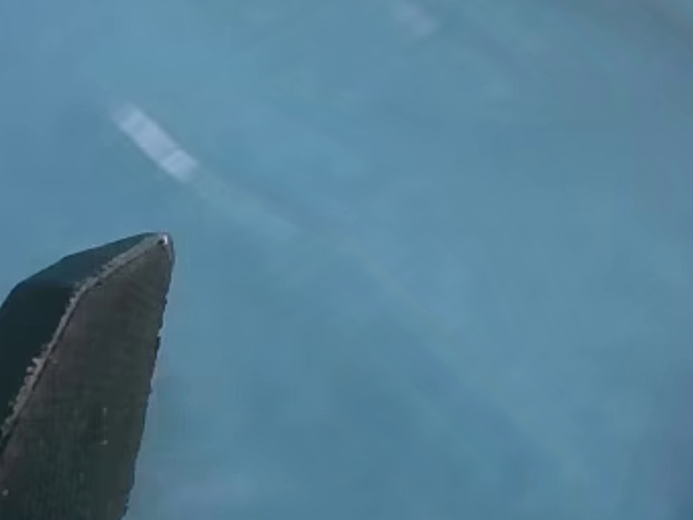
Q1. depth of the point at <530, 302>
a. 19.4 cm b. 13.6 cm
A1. a

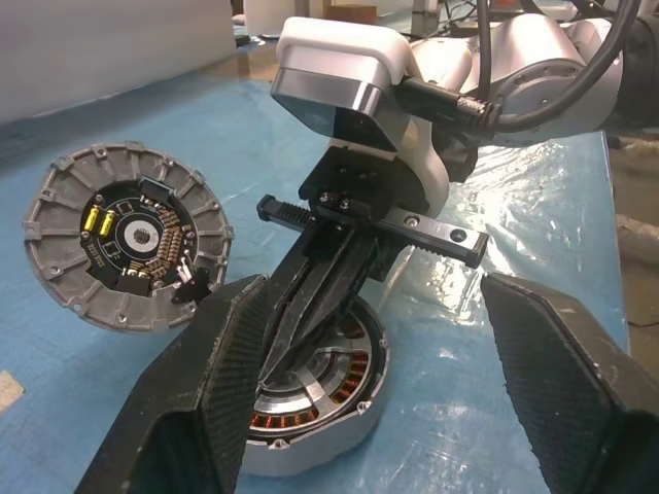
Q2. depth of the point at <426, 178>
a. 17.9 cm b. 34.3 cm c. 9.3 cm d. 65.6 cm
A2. a

